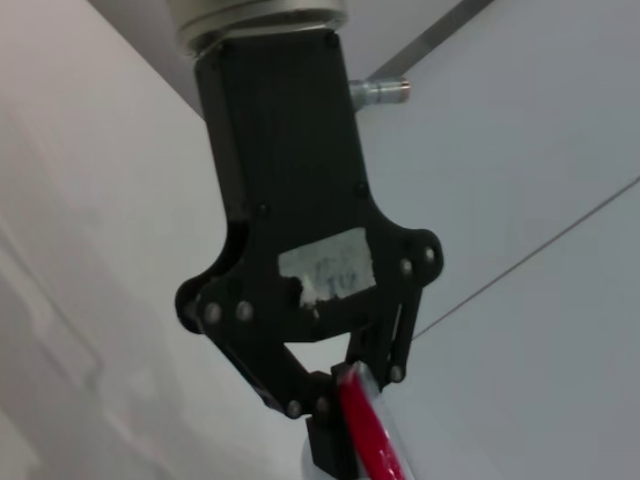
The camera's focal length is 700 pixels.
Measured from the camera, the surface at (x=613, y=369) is 21.9 in away.
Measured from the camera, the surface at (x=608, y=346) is 22.4 in away.
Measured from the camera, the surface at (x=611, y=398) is 21.4 in away.
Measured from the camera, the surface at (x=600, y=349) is 22.5 in away.
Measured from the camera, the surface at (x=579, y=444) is 21.2 in away.
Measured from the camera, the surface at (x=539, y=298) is 24.7 in away.
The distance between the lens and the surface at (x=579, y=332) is 23.2 in.
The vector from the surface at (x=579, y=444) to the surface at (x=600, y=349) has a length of 3.1 in.
